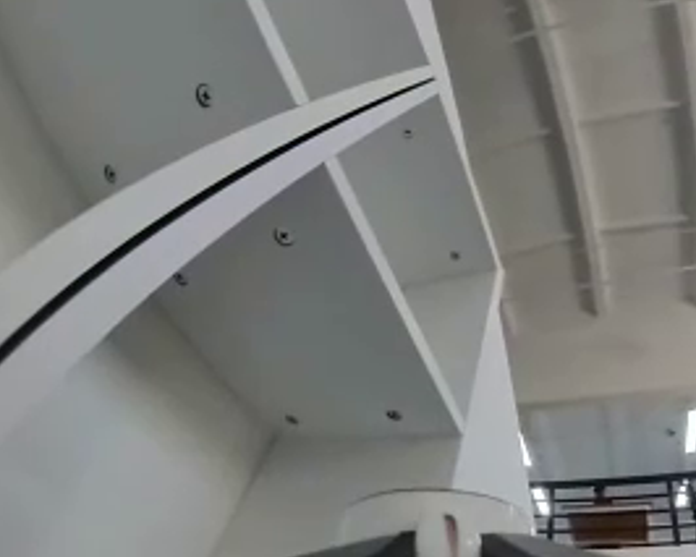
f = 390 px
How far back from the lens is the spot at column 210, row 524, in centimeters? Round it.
36 centimeters.
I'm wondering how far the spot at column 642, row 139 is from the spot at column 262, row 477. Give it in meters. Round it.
5.46 meters.
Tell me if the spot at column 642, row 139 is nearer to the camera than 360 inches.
Yes.
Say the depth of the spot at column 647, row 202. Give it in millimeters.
4275 millimeters.
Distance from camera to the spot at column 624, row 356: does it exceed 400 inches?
No.
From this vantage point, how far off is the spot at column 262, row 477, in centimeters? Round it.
41 centimeters.
